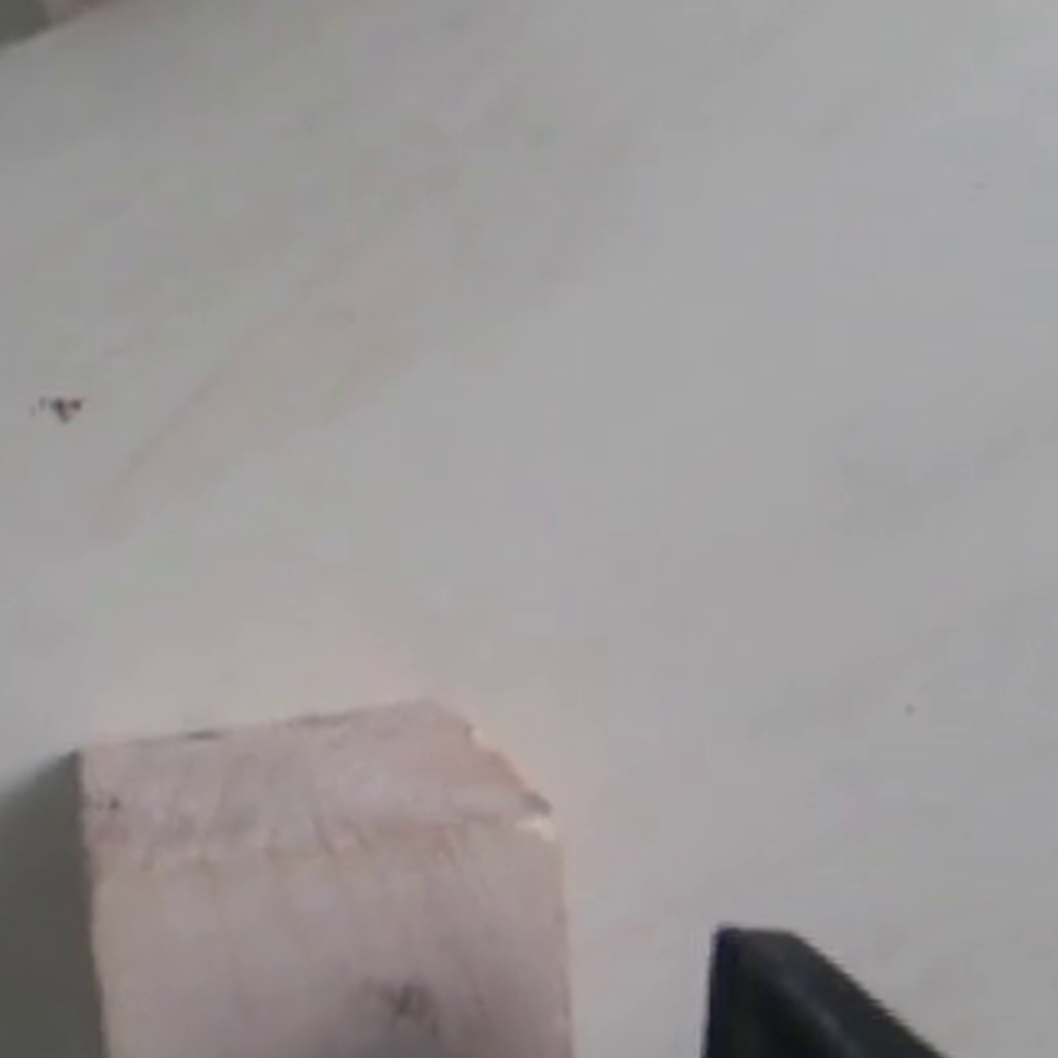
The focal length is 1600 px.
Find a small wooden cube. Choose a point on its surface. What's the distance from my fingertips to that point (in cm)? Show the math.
Where the fingertips would meet: pixel (364, 1040), depth ≈ 12.0 cm
Small wooden cube: pixel (323, 896), depth ≈ 13.0 cm
Ahead = object depth − fingertip depth = 13.0 − 12.0 = 1.0 cm
Right of the fingertips ≈ -0.3 cm
Down from the fingertips ≈ -0.9 cm
Total distance = √(ahead² + right² + down²) = √(1.0² + (-0.3)² + (-0.9)²) = 1.4 cm
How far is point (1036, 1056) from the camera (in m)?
0.190
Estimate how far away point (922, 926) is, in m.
0.184
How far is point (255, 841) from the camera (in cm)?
13.2
